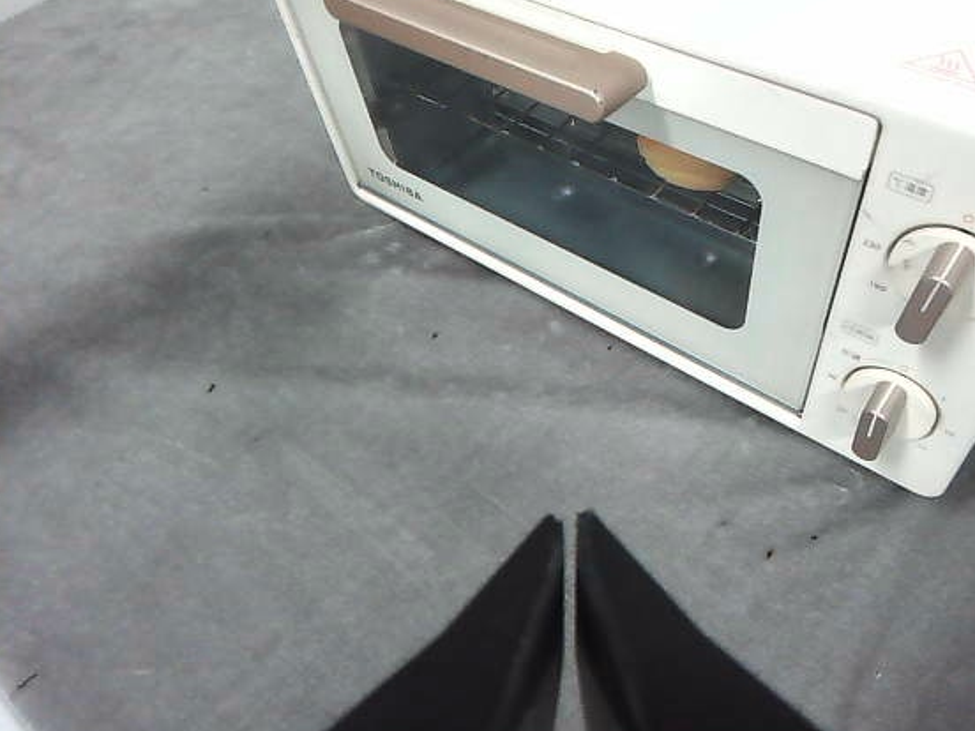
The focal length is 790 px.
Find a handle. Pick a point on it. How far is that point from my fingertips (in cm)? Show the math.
Where the fingertips would meet: pixel (571, 540), depth ≈ 12.3 cm
Handle: pixel (486, 46), depth ≈ 28.5 cm
Forward = object depth - fingertip depth = 28.5 - 12.3 = 16.2 cm
Right of the fingertips ≈ -2.9 cm
Down from the fingertips ≈ -13.8 cm
Distance = √(forward² + right² + down²) = √(16.2² + (-2.9)² + (-13.8)²) = 21.5 cm
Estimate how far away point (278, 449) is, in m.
0.41
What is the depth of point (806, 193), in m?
0.27
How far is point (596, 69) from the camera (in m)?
0.27
